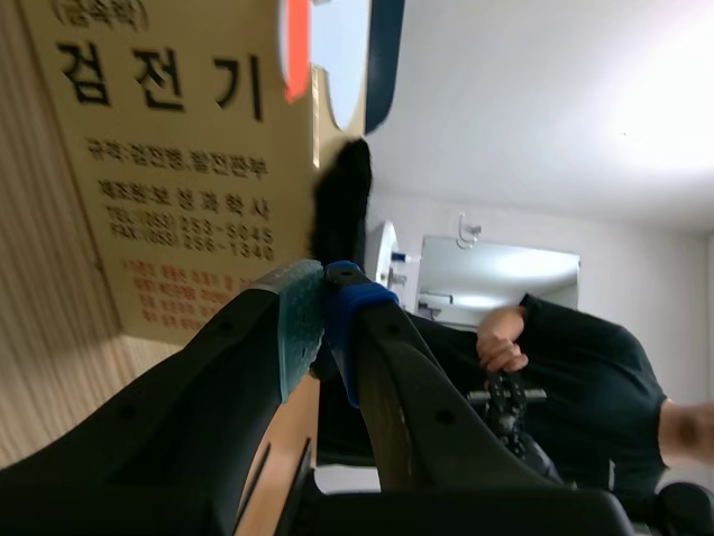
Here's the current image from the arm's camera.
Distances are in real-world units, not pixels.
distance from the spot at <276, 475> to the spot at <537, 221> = 2.41m
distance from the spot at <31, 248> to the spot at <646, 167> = 2.28m
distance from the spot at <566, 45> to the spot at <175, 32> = 1.53m
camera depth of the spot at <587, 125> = 1.69m
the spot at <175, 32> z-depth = 0.14m
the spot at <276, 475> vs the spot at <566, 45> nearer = the spot at <276, 475>
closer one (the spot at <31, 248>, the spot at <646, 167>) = the spot at <31, 248>
